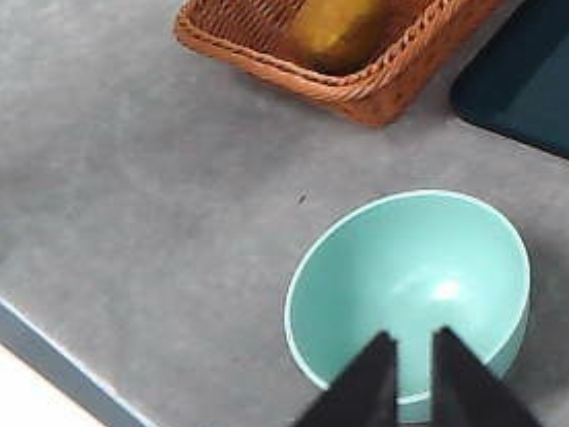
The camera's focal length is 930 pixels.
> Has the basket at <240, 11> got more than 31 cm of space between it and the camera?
yes
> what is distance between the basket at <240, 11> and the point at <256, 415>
30.6 cm
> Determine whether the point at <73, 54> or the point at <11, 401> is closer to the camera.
the point at <11, 401>
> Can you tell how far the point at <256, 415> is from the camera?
49.3 cm
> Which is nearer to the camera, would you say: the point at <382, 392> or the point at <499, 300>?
the point at <382, 392>
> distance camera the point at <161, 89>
70.5 cm
